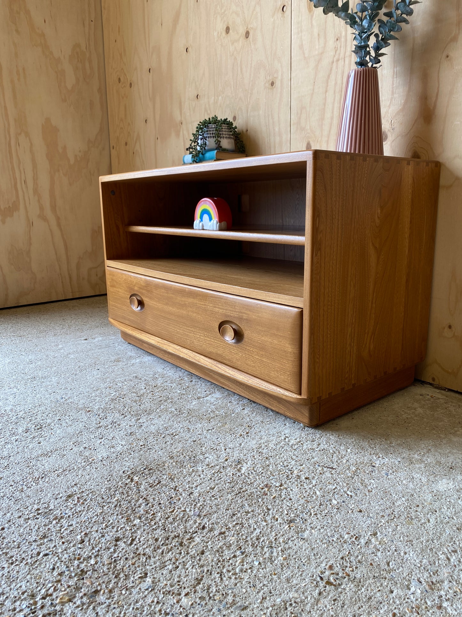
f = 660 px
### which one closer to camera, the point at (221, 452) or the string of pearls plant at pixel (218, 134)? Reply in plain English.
That's the point at (221, 452).

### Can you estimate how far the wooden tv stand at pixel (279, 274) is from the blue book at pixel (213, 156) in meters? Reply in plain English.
Approximately 0.50 meters.

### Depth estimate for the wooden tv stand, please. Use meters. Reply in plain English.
1.68 meters.

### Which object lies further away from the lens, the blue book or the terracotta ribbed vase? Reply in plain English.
The blue book is deeper.

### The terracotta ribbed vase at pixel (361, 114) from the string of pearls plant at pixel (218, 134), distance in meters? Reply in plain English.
Roughly 0.56 meters.

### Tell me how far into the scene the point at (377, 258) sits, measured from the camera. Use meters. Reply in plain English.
It's about 1.49 meters away.

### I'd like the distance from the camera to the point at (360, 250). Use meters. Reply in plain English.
The depth is 1.44 meters.

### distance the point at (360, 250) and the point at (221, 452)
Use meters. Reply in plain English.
I'd say 0.53 meters.

